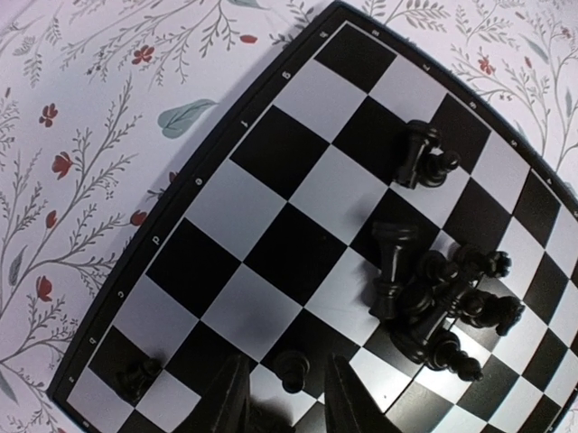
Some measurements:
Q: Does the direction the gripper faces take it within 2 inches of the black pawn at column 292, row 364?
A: yes
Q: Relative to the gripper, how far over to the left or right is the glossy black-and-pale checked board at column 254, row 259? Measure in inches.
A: 0.5 inches to the left
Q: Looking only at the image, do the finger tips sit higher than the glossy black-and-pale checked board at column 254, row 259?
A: no
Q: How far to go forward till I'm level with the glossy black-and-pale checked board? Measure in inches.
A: 1.7 inches
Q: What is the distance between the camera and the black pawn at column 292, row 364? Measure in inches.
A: 4.5 inches
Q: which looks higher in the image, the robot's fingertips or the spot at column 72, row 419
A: the robot's fingertips
